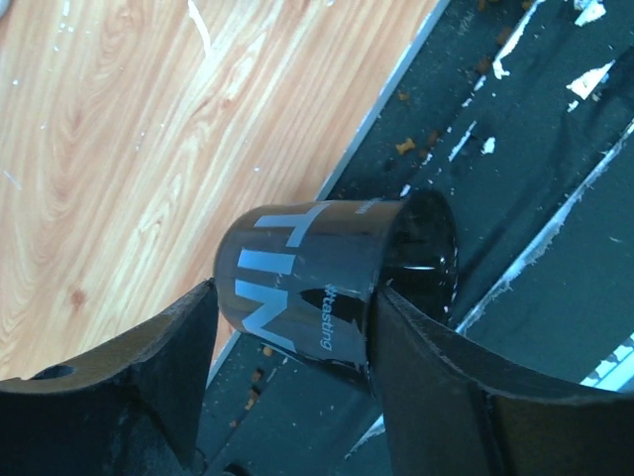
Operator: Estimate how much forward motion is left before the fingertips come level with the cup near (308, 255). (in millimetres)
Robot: About 14 millimetres.
